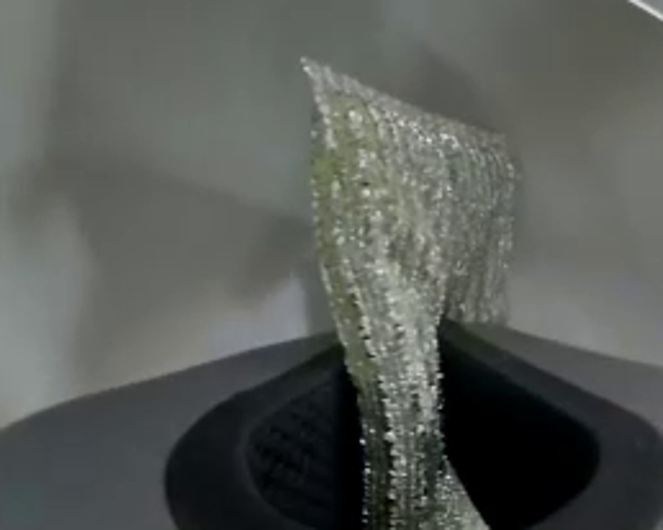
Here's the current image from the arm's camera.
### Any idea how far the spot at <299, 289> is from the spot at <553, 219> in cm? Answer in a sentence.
A straight line from the spot at <299, 289> to the spot at <553, 219> would be 9.3 centimetres long.

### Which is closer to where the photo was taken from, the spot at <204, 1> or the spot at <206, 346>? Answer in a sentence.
Weighing the spot at <204, 1> against the spot at <206, 346> for camera distance, the nearer is the spot at <204, 1>.

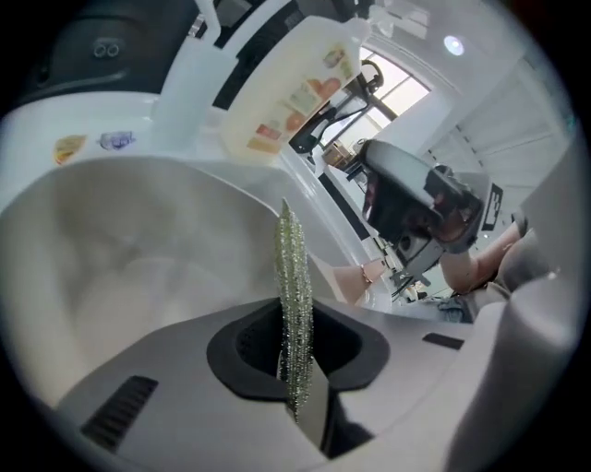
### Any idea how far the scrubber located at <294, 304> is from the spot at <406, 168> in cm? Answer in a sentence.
A straight line from the scrubber located at <294, 304> to the spot at <406, 168> would be 13.8 centimetres long.

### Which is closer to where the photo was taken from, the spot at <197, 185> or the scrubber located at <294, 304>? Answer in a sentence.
Weighing the spot at <197, 185> against the scrubber located at <294, 304> for camera distance, the nearer is the scrubber located at <294, 304>.

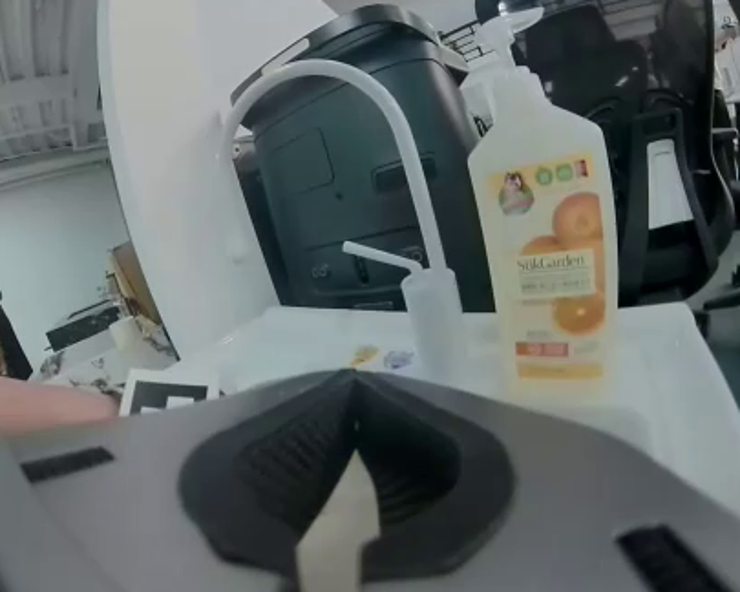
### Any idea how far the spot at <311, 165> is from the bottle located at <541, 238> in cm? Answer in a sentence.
A straight line from the spot at <311, 165> to the bottle located at <541, 238> would be 50.6 centimetres long.

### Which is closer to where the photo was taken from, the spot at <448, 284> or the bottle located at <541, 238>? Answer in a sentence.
Weighing the spot at <448, 284> against the bottle located at <541, 238> for camera distance, the nearer is the bottle located at <541, 238>.

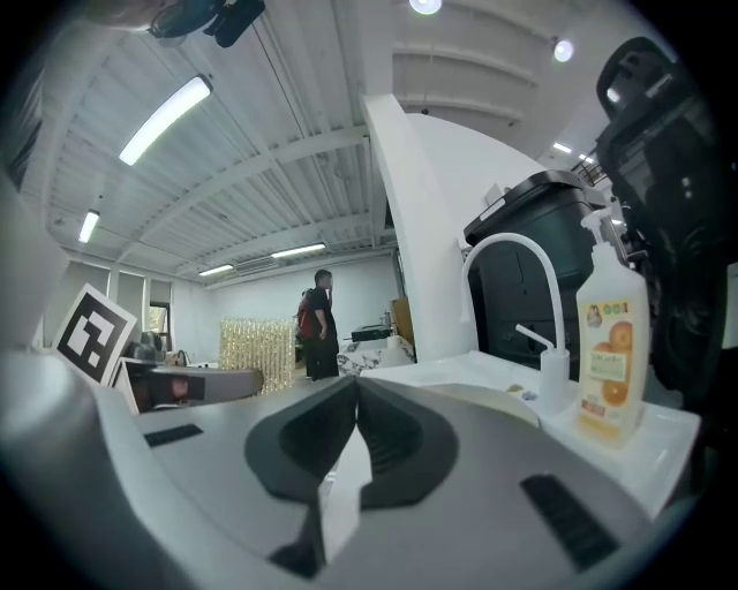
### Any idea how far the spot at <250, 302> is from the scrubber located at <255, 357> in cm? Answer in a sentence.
A straight line from the spot at <250, 302> to the scrubber located at <255, 357> would be 438.2 centimetres long.

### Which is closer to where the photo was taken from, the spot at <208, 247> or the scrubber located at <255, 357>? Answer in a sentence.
Weighing the spot at <208, 247> against the scrubber located at <255, 357> for camera distance, the nearer is the scrubber located at <255, 357>.

